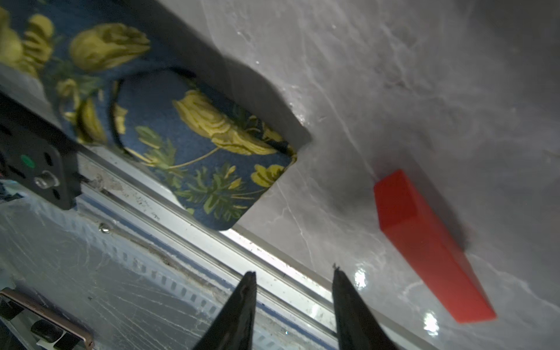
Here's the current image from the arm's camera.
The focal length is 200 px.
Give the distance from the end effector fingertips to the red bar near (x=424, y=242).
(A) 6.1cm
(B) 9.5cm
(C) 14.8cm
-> (A) 6.1cm
